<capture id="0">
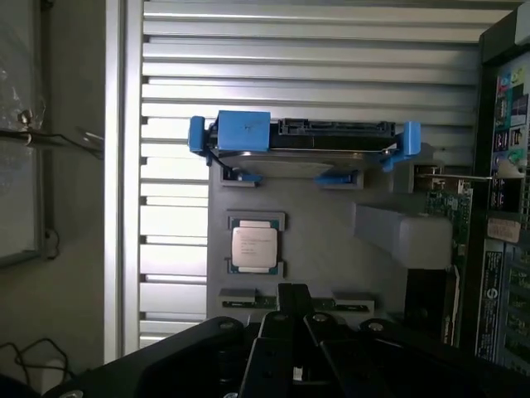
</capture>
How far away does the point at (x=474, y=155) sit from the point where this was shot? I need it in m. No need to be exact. 0.30 m
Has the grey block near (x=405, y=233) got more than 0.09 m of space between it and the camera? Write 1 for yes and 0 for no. 1
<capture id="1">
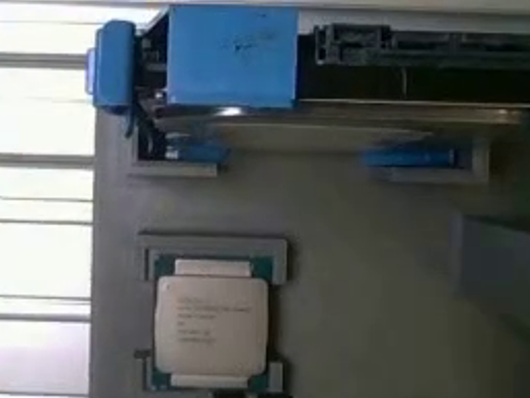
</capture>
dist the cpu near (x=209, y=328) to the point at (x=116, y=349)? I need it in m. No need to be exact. 0.04 m
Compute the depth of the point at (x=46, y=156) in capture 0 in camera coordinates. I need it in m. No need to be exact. 1.14 m
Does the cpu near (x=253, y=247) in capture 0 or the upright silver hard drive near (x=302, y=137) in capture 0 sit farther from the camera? The cpu
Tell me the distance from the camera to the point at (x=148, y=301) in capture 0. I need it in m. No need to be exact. 0.33 m
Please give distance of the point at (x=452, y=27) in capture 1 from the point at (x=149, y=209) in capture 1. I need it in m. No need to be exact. 0.14 m
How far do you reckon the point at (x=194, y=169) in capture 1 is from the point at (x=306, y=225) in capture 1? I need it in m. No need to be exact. 0.06 m
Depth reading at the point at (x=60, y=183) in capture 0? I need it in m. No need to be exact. 1.16 m
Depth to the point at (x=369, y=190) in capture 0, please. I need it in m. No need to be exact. 0.32 m
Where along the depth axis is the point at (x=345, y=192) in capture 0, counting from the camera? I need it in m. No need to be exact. 0.32 m
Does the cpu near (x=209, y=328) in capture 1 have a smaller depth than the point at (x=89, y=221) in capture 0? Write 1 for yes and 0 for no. 1
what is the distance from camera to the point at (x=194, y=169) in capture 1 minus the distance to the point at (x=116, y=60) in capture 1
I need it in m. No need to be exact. 0.13 m
